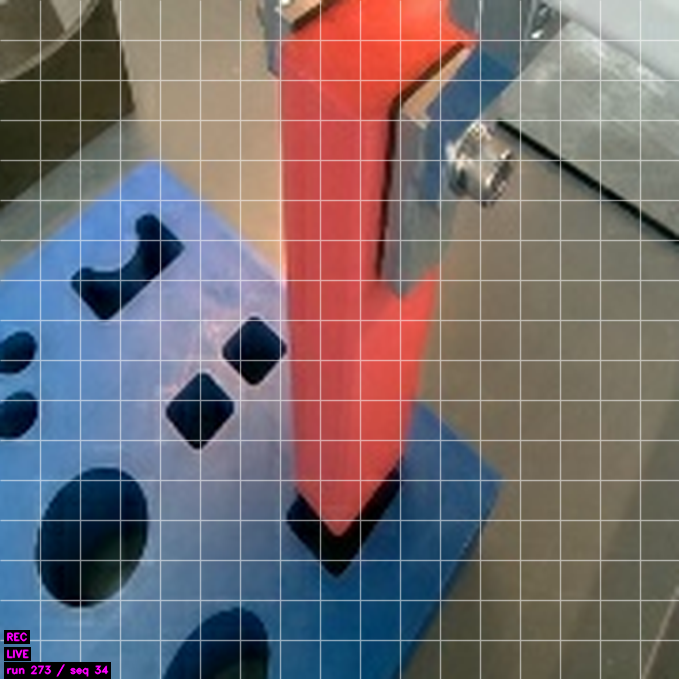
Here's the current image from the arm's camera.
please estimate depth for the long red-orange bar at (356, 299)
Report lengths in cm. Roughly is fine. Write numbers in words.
Fourteen centimetres.
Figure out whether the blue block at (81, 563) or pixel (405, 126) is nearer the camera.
Pixel (405, 126).
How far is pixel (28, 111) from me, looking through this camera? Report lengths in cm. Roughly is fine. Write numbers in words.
Thirty-six centimetres.
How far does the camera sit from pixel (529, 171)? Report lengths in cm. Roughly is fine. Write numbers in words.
Forty-one centimetres.
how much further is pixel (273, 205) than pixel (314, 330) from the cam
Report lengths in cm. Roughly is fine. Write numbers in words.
Twenty-two centimetres.
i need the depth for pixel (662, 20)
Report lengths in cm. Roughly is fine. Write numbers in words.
Seven centimetres.
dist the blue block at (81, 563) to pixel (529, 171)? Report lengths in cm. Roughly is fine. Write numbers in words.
Thirty-three centimetres.
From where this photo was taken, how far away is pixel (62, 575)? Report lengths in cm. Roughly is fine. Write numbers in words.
Twenty-four centimetres.
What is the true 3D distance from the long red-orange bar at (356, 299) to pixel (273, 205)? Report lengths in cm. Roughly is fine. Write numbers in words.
Twenty-five centimetres.
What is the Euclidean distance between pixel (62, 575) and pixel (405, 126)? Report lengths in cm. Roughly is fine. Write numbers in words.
Twenty-one centimetres.
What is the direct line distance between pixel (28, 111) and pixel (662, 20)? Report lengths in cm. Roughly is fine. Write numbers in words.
Thirty-eight centimetres.
